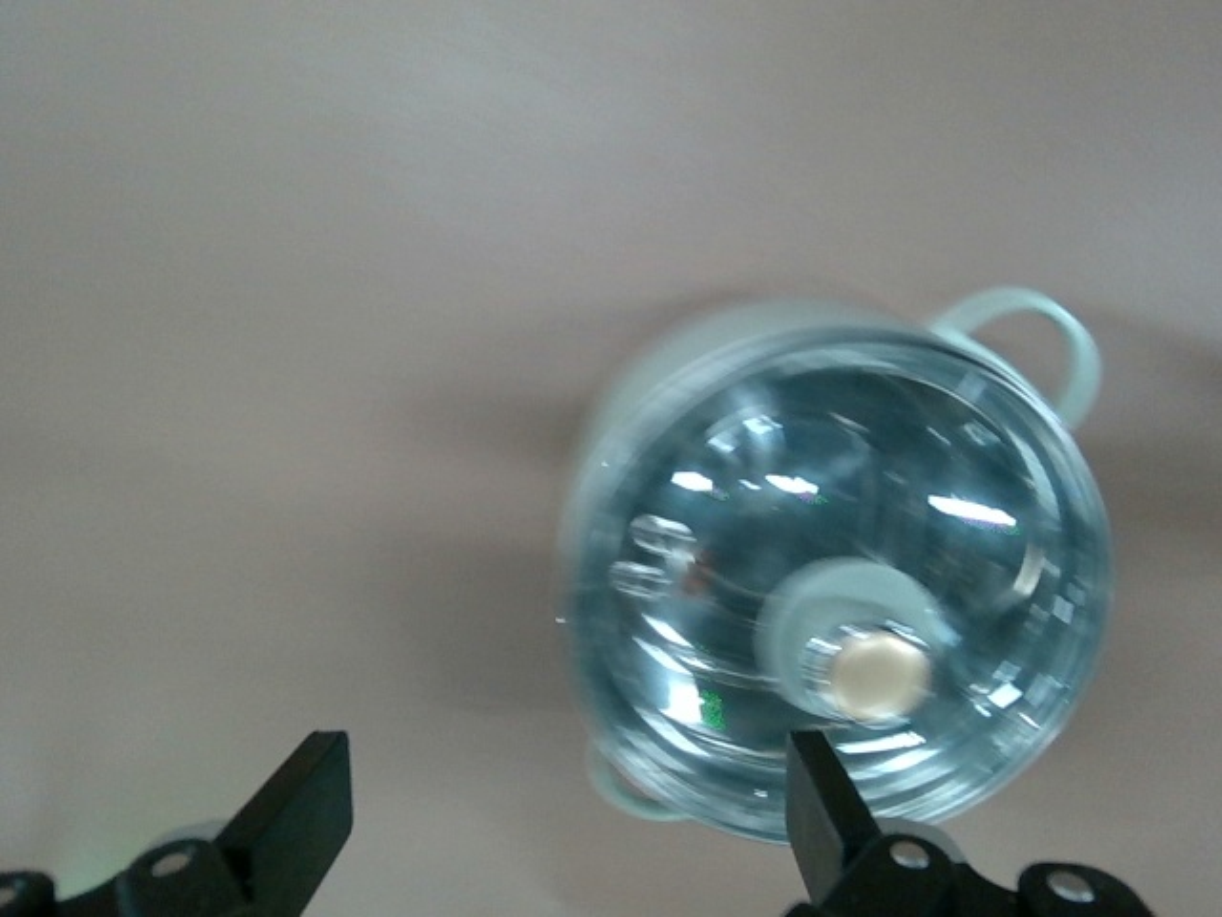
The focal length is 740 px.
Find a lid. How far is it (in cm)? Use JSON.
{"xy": [875, 593], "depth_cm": 28.6}
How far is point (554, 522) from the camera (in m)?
0.46
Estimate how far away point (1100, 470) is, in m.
0.45
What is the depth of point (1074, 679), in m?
0.33
